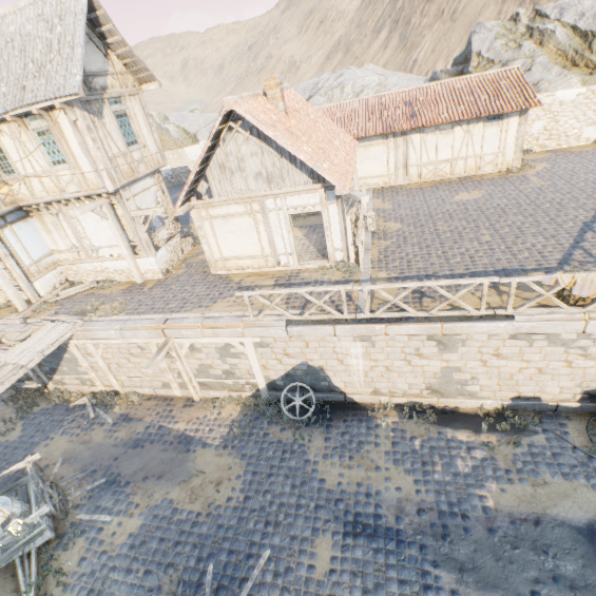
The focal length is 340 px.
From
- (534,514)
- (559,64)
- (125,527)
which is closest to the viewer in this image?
(534,514)

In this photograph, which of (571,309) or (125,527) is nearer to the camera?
(571,309)

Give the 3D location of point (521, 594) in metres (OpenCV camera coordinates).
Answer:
(4.45, 5.90, 6.91)

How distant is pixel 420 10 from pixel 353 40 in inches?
684

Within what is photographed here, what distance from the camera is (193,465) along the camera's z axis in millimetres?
10510

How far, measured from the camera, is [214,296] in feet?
40.9

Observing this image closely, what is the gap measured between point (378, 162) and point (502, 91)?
6.62 meters

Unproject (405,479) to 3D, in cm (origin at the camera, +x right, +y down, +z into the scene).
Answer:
(286, 482, 911)

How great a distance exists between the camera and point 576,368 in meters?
9.16

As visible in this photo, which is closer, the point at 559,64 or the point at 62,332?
the point at 62,332

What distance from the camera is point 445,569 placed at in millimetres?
7429

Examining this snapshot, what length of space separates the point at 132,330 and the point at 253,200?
20.3 ft

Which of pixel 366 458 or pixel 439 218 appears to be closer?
pixel 366 458

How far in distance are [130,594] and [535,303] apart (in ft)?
40.6

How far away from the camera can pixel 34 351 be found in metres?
11.0

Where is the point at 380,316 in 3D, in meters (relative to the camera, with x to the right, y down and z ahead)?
(2.30, 0.52, 9.51)

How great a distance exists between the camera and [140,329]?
452 inches

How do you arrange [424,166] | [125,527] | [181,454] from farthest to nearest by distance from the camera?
[424,166] → [181,454] → [125,527]

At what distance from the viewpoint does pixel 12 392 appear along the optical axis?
15.1 metres

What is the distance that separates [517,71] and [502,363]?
55.6 ft

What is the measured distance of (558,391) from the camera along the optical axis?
9.69 metres

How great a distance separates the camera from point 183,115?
1430 inches

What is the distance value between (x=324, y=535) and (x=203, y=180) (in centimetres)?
1122
